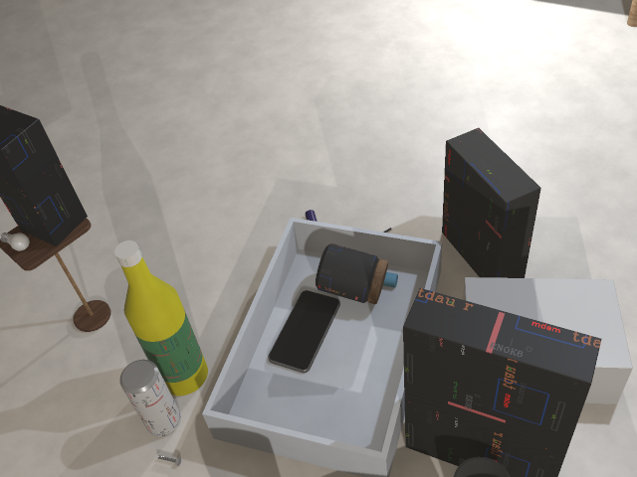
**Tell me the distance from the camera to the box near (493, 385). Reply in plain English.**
From the viewpoint of this photo, the box near (493, 385) is 789 mm away.

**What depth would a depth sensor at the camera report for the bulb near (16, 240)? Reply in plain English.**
In camera coordinates, the bulb near (16, 240) has a depth of 1011 mm.

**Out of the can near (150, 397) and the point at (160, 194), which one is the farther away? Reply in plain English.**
In this photo, of the can near (150, 397) and the point at (160, 194), the more distant one is the point at (160, 194).

